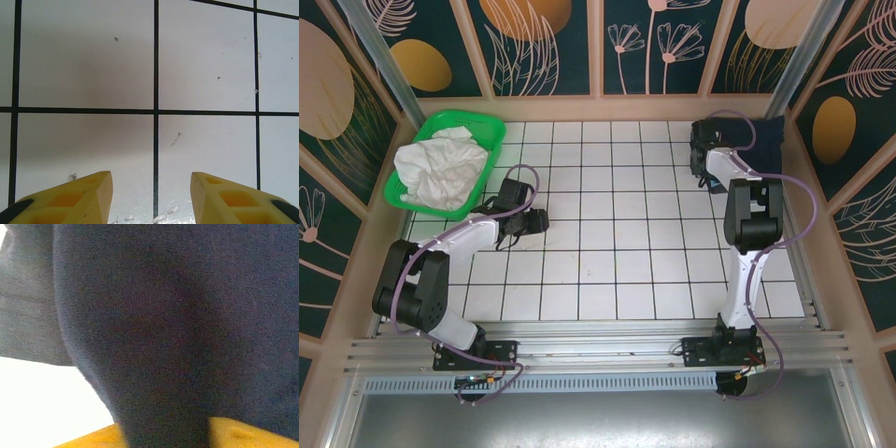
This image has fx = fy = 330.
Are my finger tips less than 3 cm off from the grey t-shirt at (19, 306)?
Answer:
Nope
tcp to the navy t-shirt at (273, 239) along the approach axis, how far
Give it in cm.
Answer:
Approximately 3.3 cm
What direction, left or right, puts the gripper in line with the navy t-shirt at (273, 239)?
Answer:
Right
